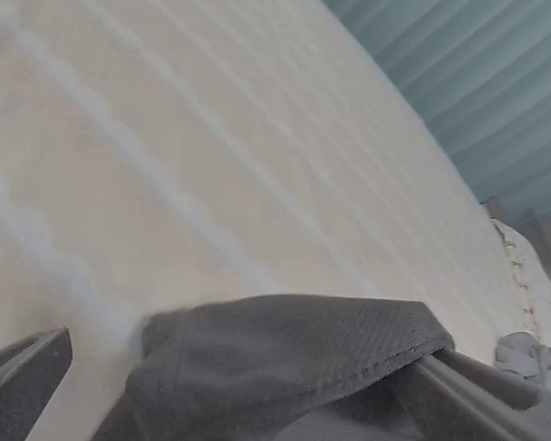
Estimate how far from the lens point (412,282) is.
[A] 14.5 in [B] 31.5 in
A
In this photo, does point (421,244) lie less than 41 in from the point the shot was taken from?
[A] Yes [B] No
A
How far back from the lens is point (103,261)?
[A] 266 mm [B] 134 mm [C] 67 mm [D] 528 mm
B
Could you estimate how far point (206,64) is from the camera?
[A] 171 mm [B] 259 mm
B
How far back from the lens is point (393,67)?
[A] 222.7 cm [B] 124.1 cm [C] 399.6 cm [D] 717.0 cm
B
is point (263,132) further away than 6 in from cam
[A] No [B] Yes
B
